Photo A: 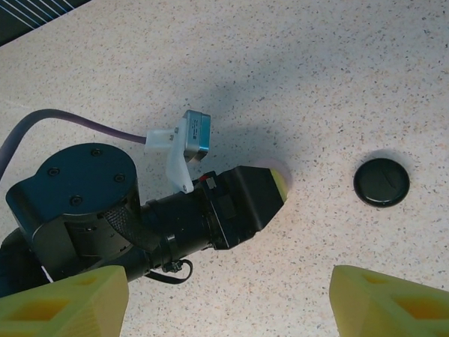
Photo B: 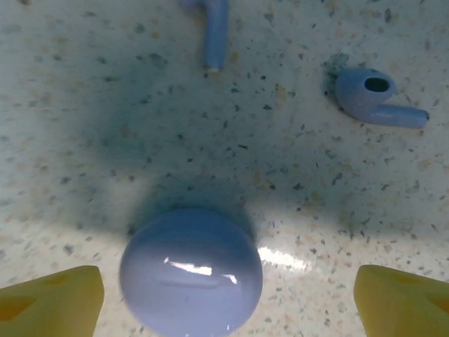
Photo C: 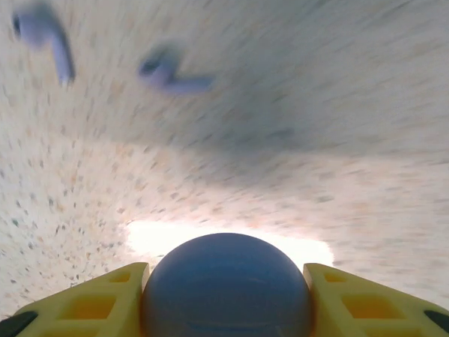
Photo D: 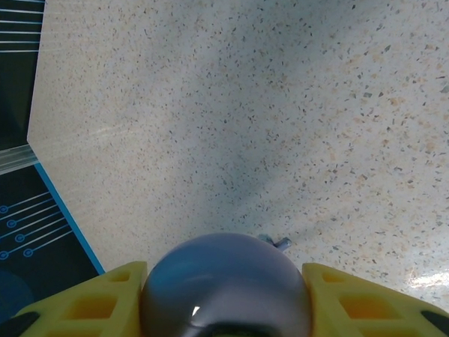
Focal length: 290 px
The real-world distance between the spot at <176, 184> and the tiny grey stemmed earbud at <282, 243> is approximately 14 cm.
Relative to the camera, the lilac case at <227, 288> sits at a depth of 7 cm.
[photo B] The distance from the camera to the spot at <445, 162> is 10 cm.
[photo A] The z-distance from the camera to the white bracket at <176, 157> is 25 cm.
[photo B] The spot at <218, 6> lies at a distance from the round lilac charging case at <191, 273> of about 8 cm.
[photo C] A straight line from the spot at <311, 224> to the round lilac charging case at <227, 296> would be 9 cm long.
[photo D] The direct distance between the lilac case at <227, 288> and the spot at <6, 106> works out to 64 cm.
